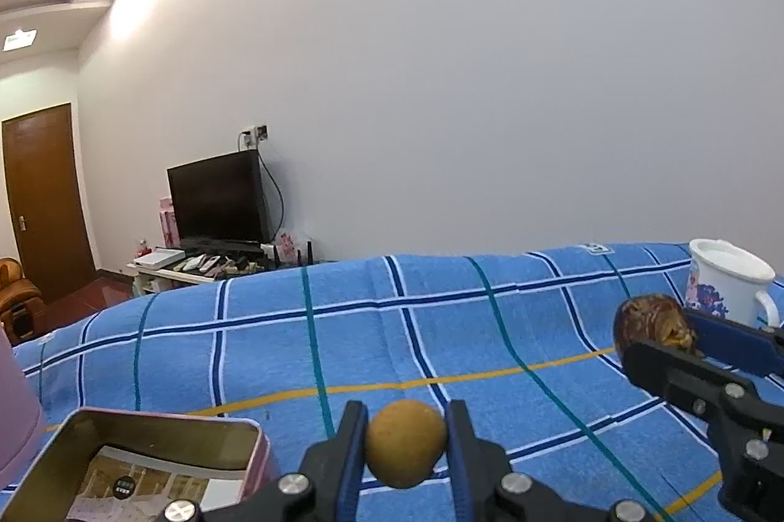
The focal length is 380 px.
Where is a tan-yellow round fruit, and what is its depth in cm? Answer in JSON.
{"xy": [407, 434], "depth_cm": 10.2}
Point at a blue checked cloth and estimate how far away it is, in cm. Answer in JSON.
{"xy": [280, 347], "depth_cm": 27.7}
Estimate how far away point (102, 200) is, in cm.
253.1
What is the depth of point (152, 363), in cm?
25.2
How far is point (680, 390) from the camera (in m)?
0.096
